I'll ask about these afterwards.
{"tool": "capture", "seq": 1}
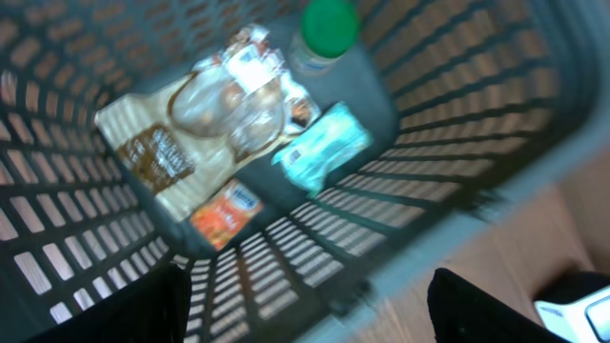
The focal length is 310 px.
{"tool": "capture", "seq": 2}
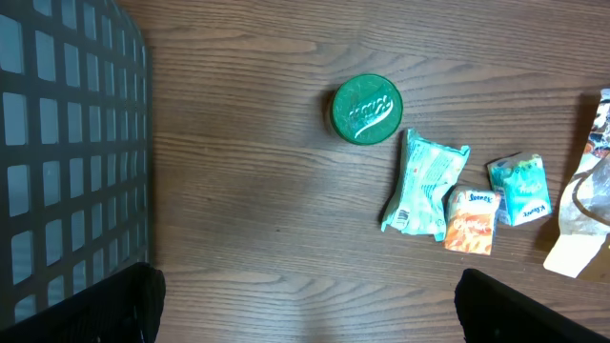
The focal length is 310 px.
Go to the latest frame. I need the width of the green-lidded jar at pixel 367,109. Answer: about 66 millimetres
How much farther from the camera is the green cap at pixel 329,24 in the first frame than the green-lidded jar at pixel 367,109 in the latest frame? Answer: 68 millimetres
